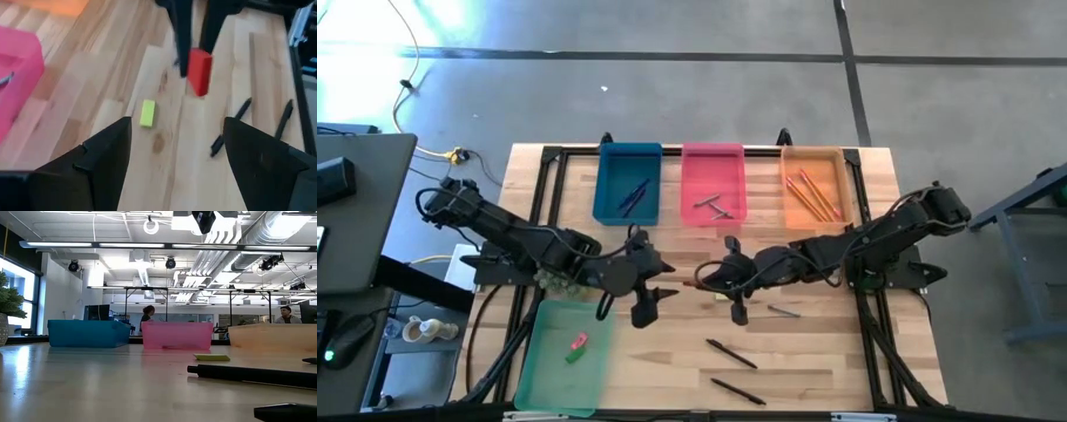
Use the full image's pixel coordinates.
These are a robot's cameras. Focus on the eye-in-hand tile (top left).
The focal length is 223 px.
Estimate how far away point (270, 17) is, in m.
0.573
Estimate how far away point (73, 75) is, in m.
0.408
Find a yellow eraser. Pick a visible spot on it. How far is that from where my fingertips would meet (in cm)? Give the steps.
Where the fingertips would meet: at (182, 128), depth ≈ 11.0 cm
Yellow eraser: at (147, 113), depth ≈ 38.2 cm
Ahead = object depth − fingertip depth = 38.2 − 11.0 = 27.2 cm
Right of the fingertips ≈ -3.5 cm
Down from the fingertips ≈ 2.1 cm
Straight-line distance = √(ahead² + right² + down²) = √(27.2² + (-3.5)² + 2.1²) = 27.5 cm
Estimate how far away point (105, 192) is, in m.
0.069
